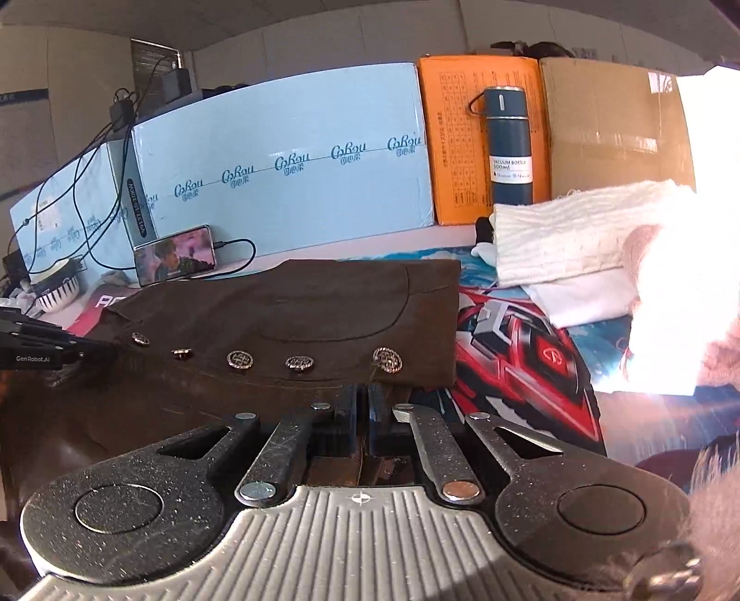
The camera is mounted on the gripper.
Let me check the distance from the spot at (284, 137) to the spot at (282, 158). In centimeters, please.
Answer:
3.2 cm.
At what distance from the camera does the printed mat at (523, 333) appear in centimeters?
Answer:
24.5 cm.
